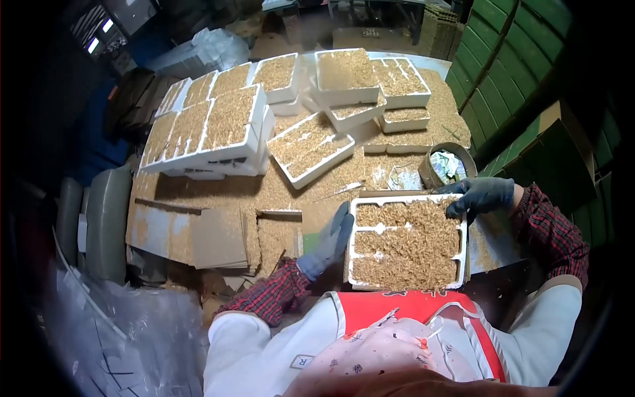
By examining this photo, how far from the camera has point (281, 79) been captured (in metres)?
0.66

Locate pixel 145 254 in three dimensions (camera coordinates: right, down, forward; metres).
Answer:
(-1.231, 0.436, 0.991)

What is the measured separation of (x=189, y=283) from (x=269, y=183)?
1381 mm

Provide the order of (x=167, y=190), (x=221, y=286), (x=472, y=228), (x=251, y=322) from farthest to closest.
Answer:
(x=221, y=286), (x=167, y=190), (x=472, y=228), (x=251, y=322)

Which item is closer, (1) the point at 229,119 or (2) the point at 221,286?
(1) the point at 229,119

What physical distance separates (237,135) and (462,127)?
0.86 meters

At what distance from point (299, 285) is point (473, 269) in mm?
689

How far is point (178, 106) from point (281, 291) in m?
0.96

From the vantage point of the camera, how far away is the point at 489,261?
0.57m

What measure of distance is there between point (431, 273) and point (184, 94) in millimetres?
1200

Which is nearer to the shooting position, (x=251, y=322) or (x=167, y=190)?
(x=251, y=322)

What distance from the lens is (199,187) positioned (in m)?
0.76

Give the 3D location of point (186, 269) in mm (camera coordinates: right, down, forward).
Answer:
(-1059, 615, 1282)

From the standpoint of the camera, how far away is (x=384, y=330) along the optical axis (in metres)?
0.15

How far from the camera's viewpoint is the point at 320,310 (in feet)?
0.95

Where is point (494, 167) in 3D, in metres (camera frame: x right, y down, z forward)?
(0.602, -0.087, 0.497)

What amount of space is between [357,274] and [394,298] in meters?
0.12

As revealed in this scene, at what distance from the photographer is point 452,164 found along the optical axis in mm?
613

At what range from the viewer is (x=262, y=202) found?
685mm

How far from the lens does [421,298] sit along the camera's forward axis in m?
0.27

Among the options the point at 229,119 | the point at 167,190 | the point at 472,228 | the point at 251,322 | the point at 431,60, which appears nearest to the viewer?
the point at 251,322

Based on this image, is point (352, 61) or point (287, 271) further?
point (352, 61)

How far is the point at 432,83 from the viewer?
0.77 m
